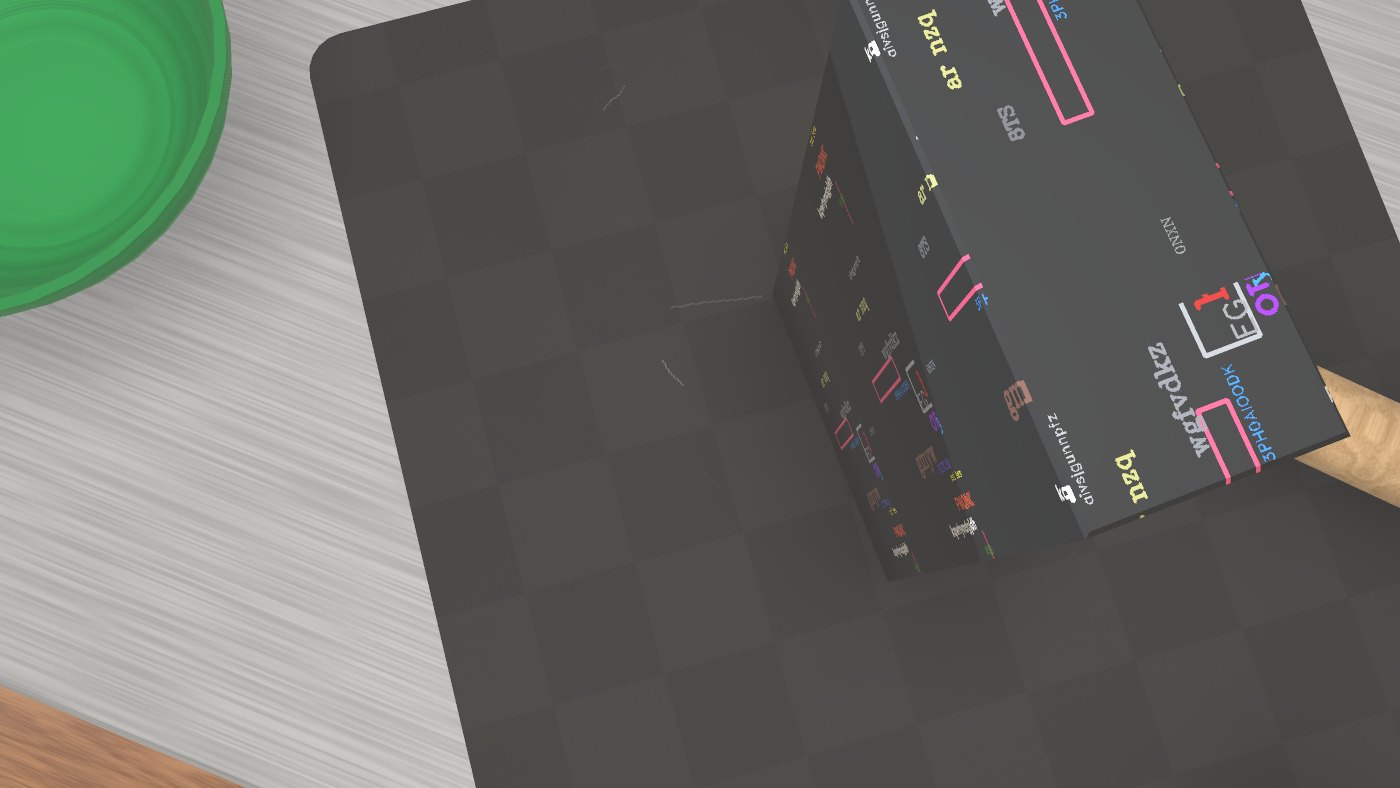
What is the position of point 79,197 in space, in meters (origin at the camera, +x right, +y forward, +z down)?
(-0.178, 0.340, -0.056)

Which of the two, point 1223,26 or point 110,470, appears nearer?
point 110,470

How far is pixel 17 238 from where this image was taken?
337mm

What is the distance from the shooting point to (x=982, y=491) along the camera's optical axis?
0.654 ft

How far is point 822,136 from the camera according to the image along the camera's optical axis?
21.8 cm

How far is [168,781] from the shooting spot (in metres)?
0.966

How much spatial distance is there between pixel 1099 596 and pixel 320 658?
21.2 cm

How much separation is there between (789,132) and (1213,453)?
0.211m

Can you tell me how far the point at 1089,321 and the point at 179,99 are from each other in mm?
281

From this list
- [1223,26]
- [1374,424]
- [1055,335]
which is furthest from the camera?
[1223,26]

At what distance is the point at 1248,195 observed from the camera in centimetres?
34.5

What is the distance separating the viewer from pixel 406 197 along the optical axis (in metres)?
0.344

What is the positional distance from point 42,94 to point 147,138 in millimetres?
35

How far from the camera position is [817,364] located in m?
0.308

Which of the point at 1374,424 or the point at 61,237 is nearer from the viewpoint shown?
the point at 1374,424

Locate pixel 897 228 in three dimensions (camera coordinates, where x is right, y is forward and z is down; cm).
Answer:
(3.2, 19.2, -2.7)

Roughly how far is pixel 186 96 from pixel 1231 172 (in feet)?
0.995

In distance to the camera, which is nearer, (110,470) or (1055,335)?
(1055,335)

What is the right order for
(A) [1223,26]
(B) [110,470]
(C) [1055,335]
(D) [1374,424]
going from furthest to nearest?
(A) [1223,26] → (B) [110,470] → (D) [1374,424] → (C) [1055,335]

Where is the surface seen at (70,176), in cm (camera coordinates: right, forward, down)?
(-18.1, 34.1, -6.3)

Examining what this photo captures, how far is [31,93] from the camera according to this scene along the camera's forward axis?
1.134ft

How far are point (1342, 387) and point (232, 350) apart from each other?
0.302m

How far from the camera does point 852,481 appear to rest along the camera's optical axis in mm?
320
